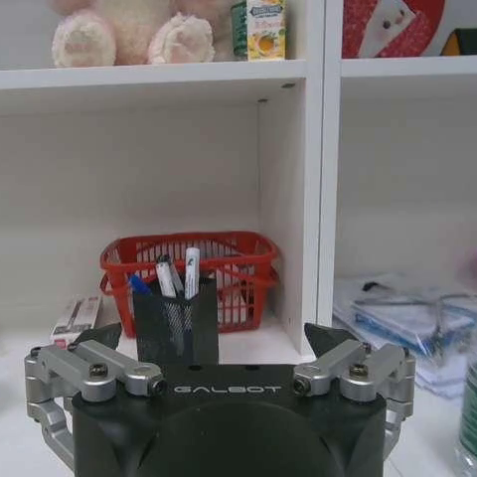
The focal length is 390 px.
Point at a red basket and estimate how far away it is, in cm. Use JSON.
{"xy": [240, 257], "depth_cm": 51.6}
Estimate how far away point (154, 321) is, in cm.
42.1
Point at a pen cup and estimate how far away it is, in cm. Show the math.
Location: (176, 328)
Edges: (135, 322), (217, 321)
Span in the image = √((217 − 135)² + (322 − 321)²) = 82 px
Physical span ≈ 9.4 cm
Depth = focal length × physical span / span in the image = 390 × 9.4 / 82 = 44.7 cm
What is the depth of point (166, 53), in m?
0.43
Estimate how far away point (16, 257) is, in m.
0.68
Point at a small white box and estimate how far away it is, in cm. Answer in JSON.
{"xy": [79, 315], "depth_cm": 58.4}
